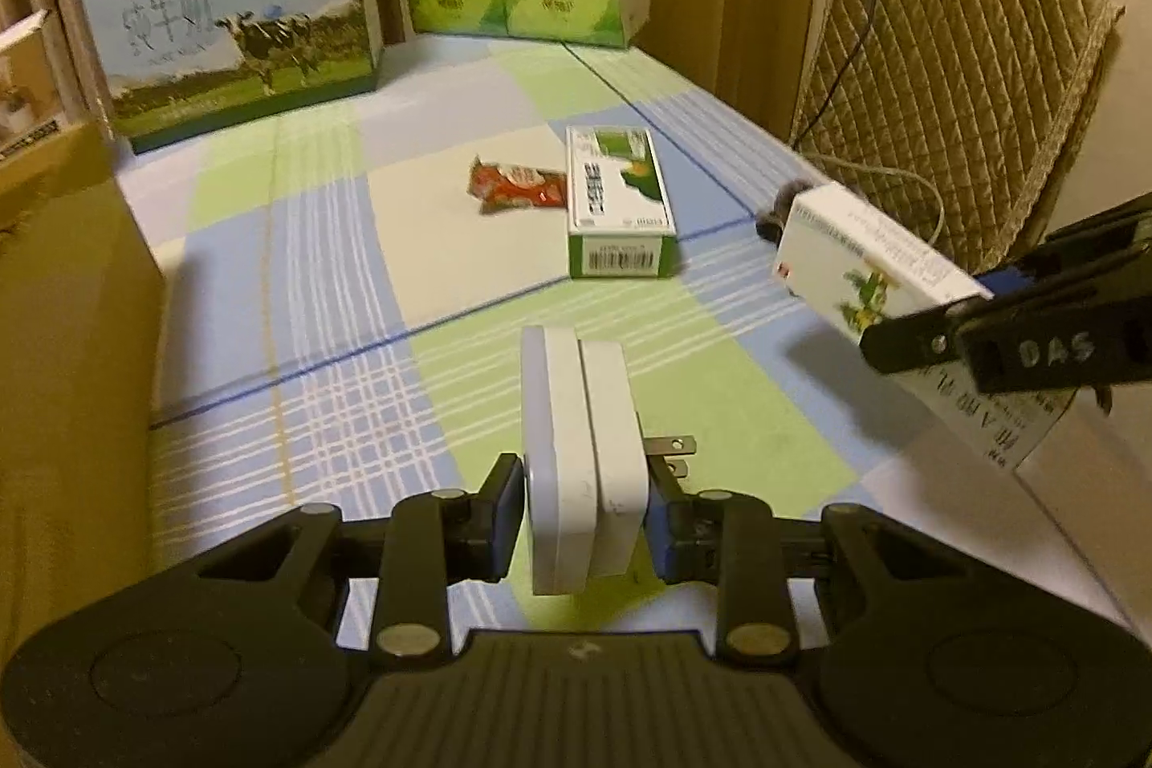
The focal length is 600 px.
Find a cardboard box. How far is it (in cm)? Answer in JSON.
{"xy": [620, 217], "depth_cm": 31.5}
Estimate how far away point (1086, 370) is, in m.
0.10
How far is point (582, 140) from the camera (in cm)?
36.9
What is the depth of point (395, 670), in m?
0.06
